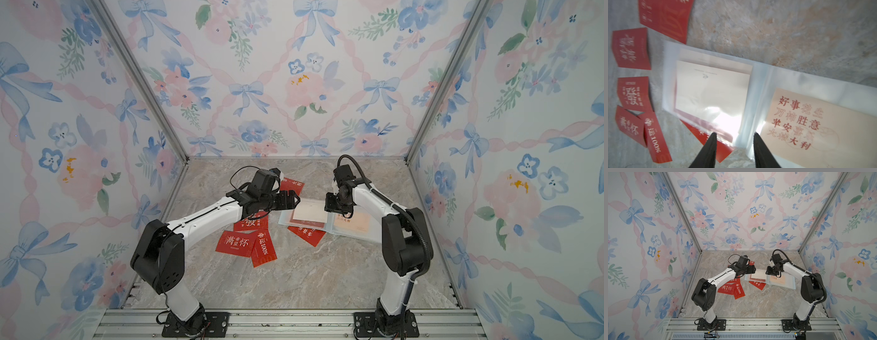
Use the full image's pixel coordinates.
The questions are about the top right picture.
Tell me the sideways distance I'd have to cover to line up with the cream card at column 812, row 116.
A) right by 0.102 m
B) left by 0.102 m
A

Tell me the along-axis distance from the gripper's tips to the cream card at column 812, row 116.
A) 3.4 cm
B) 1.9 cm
A

